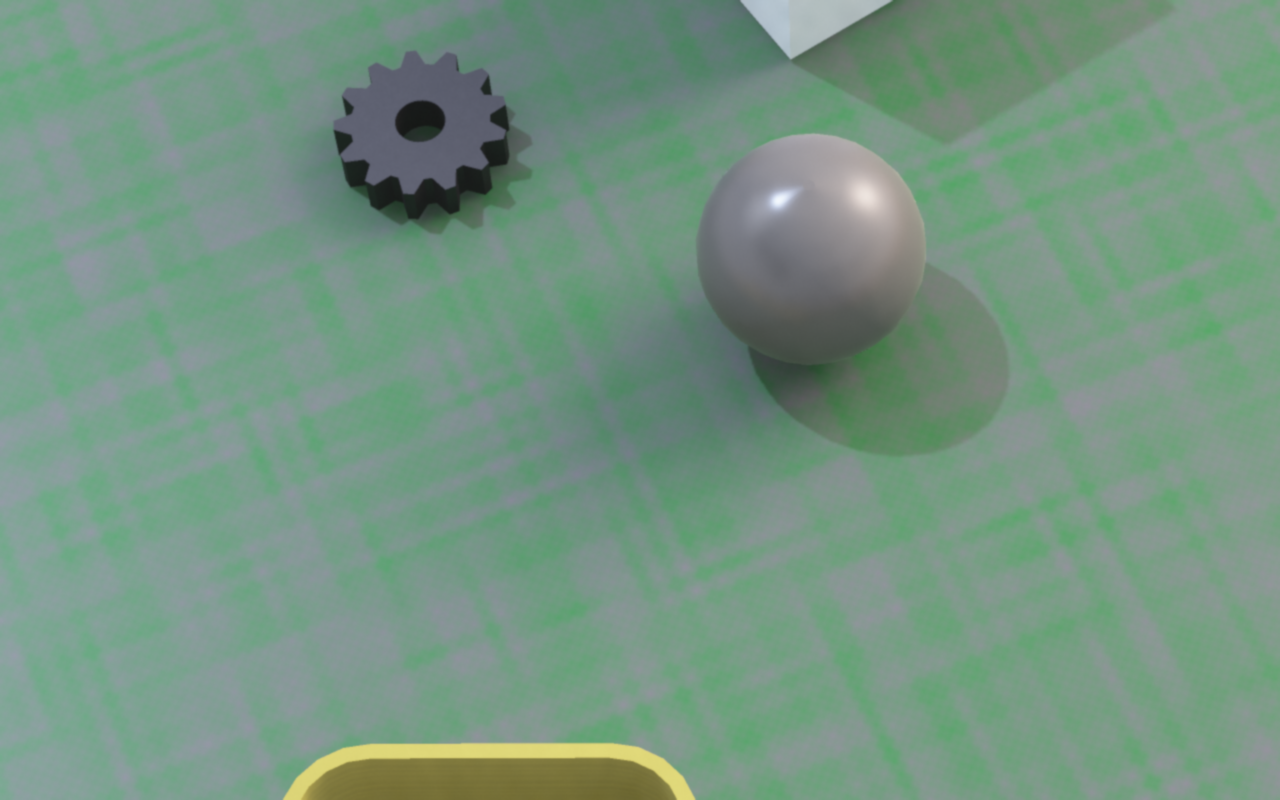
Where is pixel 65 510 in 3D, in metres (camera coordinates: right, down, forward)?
(-0.108, 0.021, 0.726)

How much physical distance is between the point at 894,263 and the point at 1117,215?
62 millimetres

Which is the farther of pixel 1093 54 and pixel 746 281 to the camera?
pixel 1093 54

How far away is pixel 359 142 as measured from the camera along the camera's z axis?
754 mm

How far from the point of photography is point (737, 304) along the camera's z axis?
709 mm

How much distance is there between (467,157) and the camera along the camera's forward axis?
751mm

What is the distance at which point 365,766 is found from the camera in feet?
2.194

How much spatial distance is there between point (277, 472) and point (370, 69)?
0.087 metres

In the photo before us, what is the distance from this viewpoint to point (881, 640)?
0.703 m

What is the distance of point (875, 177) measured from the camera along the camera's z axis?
0.708 meters

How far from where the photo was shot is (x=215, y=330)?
745 millimetres

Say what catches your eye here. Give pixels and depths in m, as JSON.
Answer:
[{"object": "gear", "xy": [434, 159], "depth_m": 0.751}]

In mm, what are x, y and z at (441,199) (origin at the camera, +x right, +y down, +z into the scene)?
(-39, -39, 753)

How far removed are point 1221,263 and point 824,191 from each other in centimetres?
8.7

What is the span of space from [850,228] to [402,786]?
0.129 m

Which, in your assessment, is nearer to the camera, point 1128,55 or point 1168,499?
point 1168,499

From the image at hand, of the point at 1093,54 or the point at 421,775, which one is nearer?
the point at 421,775

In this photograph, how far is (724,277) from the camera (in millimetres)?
708
